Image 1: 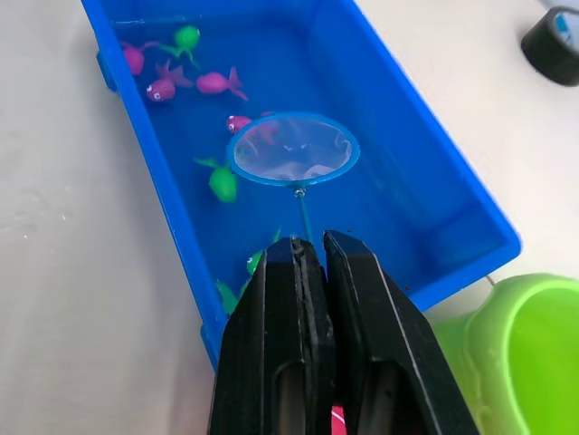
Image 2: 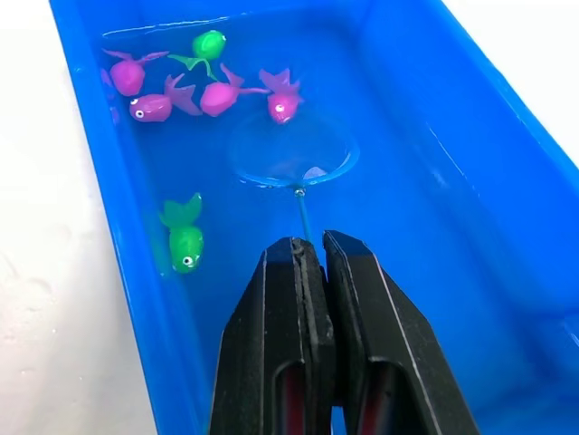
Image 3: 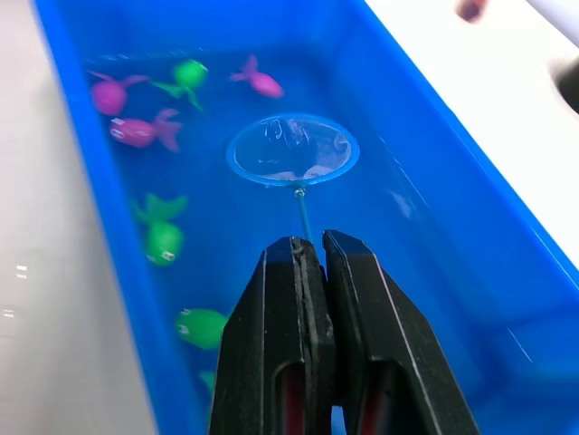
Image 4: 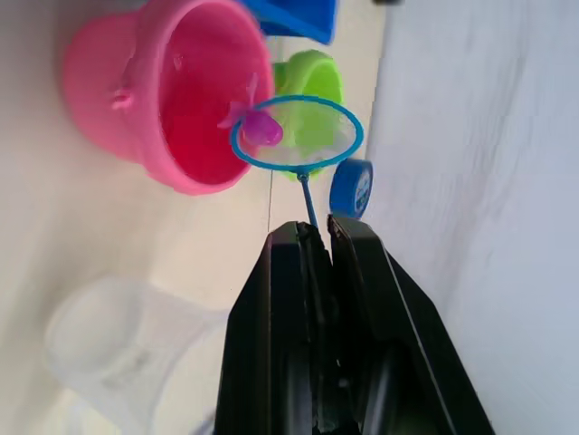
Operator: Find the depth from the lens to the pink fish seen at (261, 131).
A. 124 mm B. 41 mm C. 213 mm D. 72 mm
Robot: C
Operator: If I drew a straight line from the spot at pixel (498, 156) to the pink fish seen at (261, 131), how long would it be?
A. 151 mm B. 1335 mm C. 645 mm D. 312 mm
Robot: C
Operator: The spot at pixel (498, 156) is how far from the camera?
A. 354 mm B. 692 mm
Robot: B
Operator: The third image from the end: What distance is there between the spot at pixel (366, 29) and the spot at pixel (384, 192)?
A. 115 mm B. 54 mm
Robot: A
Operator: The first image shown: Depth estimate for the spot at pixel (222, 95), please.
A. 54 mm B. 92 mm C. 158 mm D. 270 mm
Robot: D
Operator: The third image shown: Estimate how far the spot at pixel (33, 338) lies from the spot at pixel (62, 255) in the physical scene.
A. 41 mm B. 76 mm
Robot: A
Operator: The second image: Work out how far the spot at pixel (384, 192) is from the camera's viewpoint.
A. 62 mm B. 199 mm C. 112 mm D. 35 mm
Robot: B
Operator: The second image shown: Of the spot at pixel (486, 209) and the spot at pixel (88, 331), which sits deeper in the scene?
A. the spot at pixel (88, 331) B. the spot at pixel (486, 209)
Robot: B
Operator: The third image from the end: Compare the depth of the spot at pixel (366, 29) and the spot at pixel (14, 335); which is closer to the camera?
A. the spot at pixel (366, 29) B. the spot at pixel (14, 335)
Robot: B
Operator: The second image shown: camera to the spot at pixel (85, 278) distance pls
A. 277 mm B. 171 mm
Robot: B
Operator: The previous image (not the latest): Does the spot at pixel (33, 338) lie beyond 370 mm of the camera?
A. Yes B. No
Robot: B
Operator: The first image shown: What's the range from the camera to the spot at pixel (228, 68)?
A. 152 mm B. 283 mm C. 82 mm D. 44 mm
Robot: B
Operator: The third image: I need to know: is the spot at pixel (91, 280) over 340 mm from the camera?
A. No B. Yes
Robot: A
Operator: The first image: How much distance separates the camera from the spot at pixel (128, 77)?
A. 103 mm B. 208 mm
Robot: B
